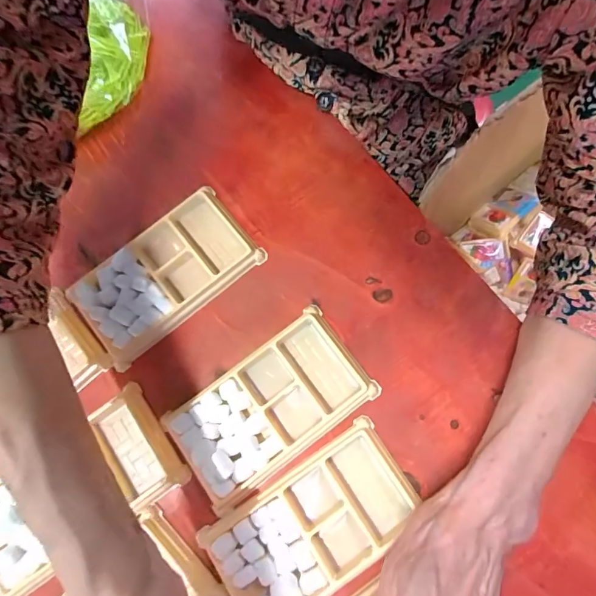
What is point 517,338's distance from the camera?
273 millimetres

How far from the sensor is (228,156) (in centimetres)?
34.3

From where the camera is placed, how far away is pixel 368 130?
1.144ft

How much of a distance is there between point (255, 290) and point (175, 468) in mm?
138

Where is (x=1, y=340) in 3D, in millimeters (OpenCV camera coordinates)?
(-137, 20, 199)

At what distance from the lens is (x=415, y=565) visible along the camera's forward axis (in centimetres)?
21.0

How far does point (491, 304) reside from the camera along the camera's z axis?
0.28 meters

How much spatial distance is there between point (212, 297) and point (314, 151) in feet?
0.48

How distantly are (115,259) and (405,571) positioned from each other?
11.31 inches

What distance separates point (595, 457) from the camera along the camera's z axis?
0.25 metres

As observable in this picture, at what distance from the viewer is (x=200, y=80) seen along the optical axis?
0.37 m

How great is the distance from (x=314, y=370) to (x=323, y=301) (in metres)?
0.05

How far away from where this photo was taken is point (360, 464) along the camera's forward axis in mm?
271

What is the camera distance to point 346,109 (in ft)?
1.09

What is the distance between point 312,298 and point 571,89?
20.3 centimetres

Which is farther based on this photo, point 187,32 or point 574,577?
point 187,32

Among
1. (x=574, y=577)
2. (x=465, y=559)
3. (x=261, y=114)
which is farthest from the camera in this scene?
(x=261, y=114)

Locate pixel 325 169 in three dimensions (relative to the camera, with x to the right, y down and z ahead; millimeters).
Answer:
(24, -105, 330)

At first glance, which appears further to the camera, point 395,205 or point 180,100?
point 180,100

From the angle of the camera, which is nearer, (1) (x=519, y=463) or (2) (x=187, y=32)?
(1) (x=519, y=463)

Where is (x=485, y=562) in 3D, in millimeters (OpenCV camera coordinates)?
(103, 145, 208)

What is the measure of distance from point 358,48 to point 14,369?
0.28 metres

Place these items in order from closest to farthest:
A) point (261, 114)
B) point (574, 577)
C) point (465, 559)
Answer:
point (465, 559)
point (574, 577)
point (261, 114)
